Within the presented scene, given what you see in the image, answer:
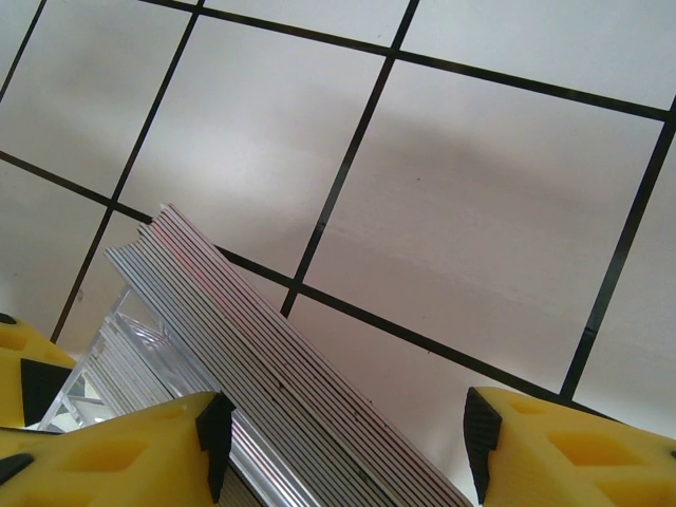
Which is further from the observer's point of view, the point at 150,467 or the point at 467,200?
the point at 467,200

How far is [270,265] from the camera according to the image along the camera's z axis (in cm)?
16.6

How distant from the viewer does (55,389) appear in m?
0.152

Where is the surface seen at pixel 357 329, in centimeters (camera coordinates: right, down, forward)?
(0.7, 2.6, 15.3)

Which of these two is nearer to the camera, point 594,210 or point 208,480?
point 208,480

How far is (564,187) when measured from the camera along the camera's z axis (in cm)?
14.1

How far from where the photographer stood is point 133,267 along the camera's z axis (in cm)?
9.5

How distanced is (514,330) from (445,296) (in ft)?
0.083

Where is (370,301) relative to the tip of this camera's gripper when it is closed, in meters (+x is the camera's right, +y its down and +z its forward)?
(0.010, -0.018, 0.061)

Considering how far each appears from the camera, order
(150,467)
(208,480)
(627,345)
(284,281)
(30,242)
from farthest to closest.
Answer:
(30,242) > (284,281) > (627,345) > (208,480) > (150,467)

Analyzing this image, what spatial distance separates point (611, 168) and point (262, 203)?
0.127m

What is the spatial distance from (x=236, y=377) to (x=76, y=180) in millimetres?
170

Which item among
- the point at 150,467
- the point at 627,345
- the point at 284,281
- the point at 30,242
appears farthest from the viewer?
the point at 30,242

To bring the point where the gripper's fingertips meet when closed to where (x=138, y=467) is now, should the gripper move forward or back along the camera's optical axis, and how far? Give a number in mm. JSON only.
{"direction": "back", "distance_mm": 32}

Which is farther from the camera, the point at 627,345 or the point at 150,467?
the point at 627,345

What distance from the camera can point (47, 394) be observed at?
0.496 feet

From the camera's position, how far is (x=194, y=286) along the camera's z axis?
0.088m

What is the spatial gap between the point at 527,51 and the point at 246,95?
11.3cm

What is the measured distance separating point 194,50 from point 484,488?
0.203 metres

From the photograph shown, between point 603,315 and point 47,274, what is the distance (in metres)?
0.233

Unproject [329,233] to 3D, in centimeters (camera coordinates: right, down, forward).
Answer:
(-0.3, -0.9, 16.2)

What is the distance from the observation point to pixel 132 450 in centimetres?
6.9

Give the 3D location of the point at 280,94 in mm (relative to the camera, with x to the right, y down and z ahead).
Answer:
(-24, -69, 176)

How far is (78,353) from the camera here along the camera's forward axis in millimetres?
185

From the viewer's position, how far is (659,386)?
12.6cm

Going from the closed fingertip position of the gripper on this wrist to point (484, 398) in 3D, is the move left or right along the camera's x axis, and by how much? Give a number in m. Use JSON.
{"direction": "right", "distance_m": 0.027}

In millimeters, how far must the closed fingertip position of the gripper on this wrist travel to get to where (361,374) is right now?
59
